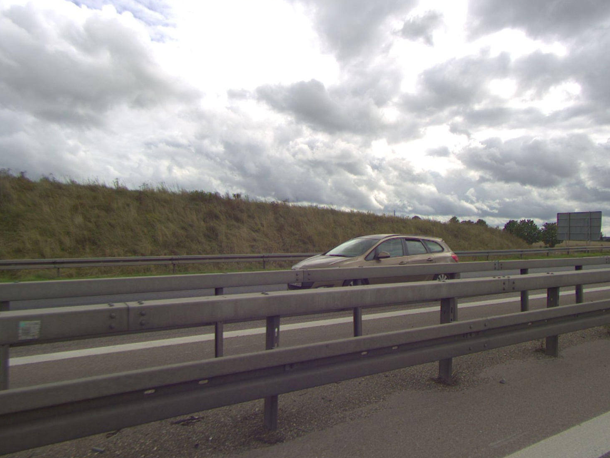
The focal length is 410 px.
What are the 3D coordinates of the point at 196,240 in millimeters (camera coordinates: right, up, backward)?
(-7172, -766, -26929)

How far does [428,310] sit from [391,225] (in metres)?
34.7

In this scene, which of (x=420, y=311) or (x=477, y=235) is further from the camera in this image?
(x=477, y=235)

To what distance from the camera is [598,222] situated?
4142cm

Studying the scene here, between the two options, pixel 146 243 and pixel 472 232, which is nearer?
pixel 146 243

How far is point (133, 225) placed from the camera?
2557 centimetres

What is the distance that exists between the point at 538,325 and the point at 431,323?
2.31m

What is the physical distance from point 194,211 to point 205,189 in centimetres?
327

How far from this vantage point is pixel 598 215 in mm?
41444

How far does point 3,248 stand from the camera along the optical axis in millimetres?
19865

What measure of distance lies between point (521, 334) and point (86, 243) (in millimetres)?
23246

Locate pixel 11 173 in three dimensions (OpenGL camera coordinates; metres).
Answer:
(-18.35, 3.31, -25.15)

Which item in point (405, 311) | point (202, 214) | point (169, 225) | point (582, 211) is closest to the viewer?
point (405, 311)

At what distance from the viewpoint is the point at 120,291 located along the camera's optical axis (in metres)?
4.04

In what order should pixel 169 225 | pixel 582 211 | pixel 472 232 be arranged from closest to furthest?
pixel 169 225
pixel 582 211
pixel 472 232

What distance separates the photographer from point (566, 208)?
43.9 m

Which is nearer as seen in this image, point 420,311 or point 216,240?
point 420,311

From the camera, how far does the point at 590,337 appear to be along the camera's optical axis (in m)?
6.04

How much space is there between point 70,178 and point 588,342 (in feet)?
102

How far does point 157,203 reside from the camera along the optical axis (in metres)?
28.6

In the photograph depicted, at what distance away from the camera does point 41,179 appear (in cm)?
2621

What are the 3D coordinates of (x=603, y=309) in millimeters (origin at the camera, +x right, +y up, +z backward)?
(3889, -1014, -5473)

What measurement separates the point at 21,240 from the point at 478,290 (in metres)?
23.7
